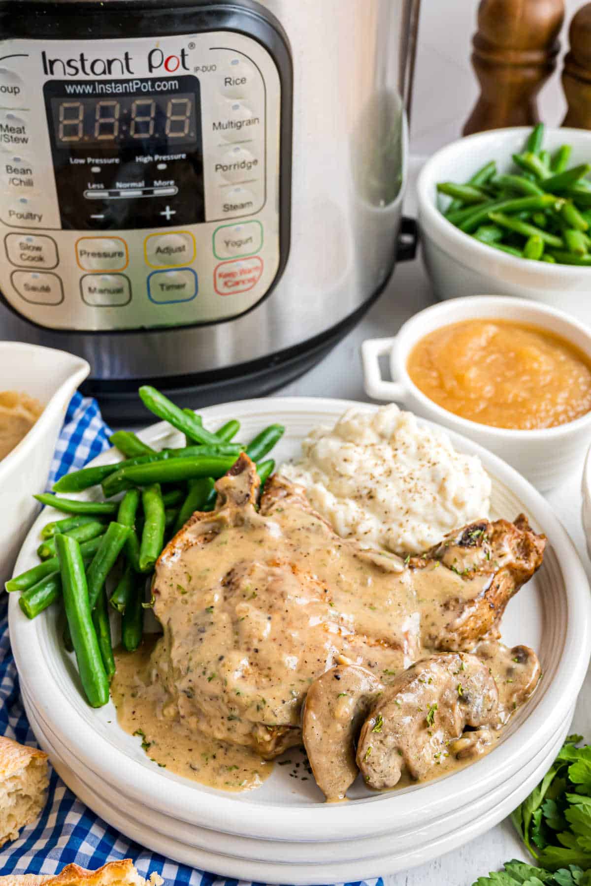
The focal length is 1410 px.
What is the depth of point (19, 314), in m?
0.723
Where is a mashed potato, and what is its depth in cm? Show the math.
Position in the image: (391, 480)
Opposite edges: (284, 464), (488, 505)
Span in the image = sqrt((488 - 284)^2 + (505 - 464)^2) = 208 px
Actual span ≈ 10.3 cm
Depth = focal length * actual span / span in the image = 1410 * 10.3 / 208 = 69.8 cm
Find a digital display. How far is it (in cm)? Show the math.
Position in the image: (124, 120)
Opposite edges: (53, 122), (195, 119)
Span in the image = sqrt((195 - 53)^2 + (122 - 119)^2) = 142 px
Actual span ≈ 6.5 cm
Depth = focal length * actual span / span in the image = 1410 * 6.5 / 142 = 64.5 cm
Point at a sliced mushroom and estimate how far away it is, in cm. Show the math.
Position in the image: (424, 716)
Opposite edges: (362, 771), (485, 664)
Span in the image = sqrt((485 - 362)^2 + (771 - 664)^2) = 163 px
Actual span ≈ 6.6 cm
Depth = focal length * actual span / span in the image = 1410 * 6.6 / 163 = 57.1 cm
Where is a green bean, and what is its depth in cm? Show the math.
Position in the image: (81, 620)
Opposite edges: (63, 535), (98, 705)
Span in the image = sqrt((98 - 63)^2 + (705 - 535)^2) = 174 px
Actual span ≈ 7.7 cm
Depth = focal length * actual span / span in the image = 1410 * 7.7 / 174 = 62.4 cm
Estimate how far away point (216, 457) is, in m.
0.699
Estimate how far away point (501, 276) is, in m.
0.833
